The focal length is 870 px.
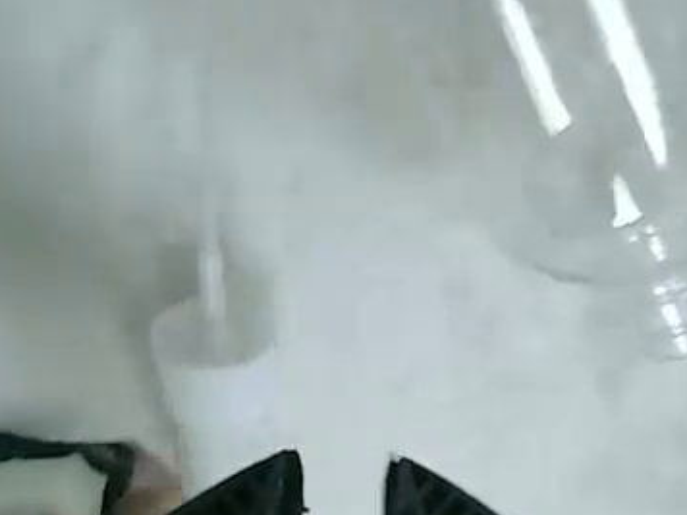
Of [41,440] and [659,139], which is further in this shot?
[41,440]

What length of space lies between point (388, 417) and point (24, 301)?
0.081 m

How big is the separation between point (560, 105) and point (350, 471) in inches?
3.61

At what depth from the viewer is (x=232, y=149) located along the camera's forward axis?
16.1 cm

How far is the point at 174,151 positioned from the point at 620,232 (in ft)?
0.268

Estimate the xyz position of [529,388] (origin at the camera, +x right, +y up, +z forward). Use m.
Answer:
(0.037, -0.026, 0.176)

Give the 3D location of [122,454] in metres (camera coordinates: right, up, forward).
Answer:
(-0.052, -0.046, 0.202)

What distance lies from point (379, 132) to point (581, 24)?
0.121 ft

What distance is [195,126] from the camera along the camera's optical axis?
0.160 m

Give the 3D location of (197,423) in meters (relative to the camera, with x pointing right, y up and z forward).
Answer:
(-0.032, -0.037, 0.193)

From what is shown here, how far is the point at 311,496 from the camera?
0.649 ft

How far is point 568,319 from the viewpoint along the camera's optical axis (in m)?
0.167

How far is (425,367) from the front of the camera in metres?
0.177

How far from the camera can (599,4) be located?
14.1 centimetres

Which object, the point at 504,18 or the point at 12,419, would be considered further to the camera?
the point at 12,419

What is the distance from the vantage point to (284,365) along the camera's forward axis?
181mm

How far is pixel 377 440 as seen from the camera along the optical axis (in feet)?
0.614

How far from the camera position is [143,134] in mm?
162

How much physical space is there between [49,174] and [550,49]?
3.71 inches

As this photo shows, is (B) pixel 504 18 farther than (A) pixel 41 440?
No

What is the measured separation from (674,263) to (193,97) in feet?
0.297
